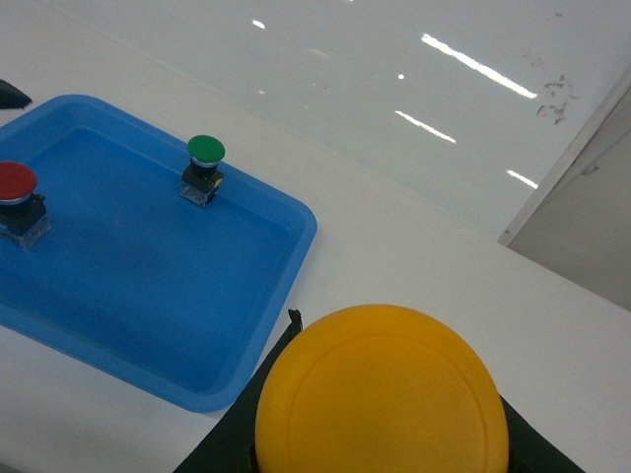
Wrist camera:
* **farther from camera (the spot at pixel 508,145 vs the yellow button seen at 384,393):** the spot at pixel 508,145
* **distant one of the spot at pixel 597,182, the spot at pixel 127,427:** the spot at pixel 597,182
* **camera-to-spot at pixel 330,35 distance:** 0.55 meters
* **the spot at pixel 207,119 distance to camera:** 0.55 meters
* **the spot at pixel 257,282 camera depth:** 0.42 meters
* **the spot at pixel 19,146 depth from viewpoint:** 0.39 meters
